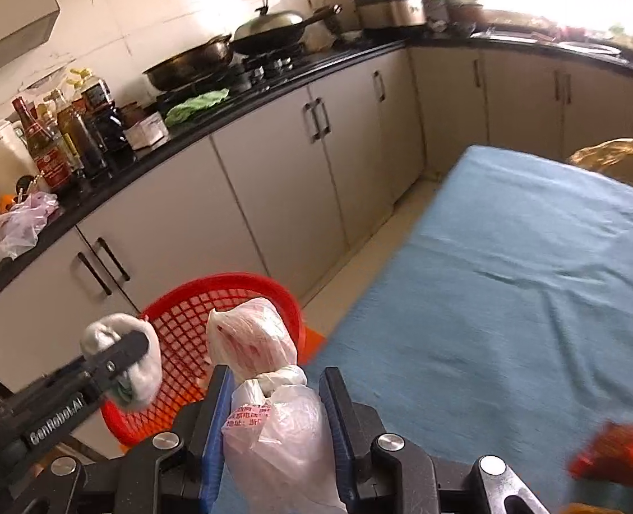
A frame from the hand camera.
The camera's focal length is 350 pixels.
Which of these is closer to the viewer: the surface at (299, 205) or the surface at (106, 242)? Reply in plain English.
The surface at (106, 242) is closer.

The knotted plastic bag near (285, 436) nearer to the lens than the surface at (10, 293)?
Yes

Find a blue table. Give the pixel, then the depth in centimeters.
(531, 302), 24.9 cm

